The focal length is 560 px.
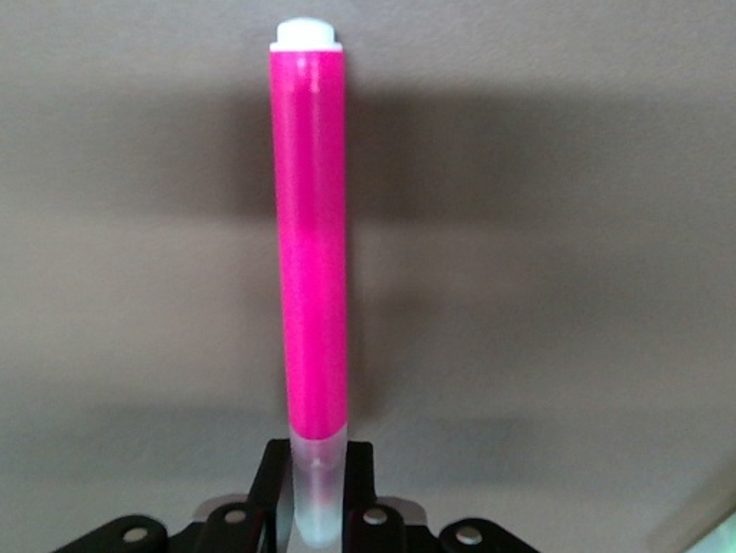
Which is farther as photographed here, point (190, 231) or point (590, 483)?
point (590, 483)

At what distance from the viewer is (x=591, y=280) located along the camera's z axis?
0.486 feet

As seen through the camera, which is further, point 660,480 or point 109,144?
point 660,480

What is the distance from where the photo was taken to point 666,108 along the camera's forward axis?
0.13 meters

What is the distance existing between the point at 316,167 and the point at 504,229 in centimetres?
5.4

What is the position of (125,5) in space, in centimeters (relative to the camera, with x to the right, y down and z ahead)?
(-5.3, -5.9, 11.8)

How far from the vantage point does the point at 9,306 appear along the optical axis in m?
0.15

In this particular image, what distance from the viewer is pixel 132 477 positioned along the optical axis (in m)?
0.17

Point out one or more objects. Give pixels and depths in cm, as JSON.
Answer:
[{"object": "pink marker", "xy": [309, 266], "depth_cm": 12.1}]

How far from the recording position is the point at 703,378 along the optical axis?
0.16 meters

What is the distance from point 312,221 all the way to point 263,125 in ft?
0.10

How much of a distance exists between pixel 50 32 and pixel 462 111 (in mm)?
94

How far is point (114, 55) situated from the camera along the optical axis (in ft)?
0.40

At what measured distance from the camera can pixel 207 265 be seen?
14.4 cm

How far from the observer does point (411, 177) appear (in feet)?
0.44

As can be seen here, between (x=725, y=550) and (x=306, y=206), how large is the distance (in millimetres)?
176

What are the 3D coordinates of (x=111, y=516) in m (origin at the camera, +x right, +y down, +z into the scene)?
(-0.084, 0.078, 0.180)

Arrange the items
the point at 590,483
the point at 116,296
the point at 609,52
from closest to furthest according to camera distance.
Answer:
the point at 609,52 < the point at 116,296 < the point at 590,483
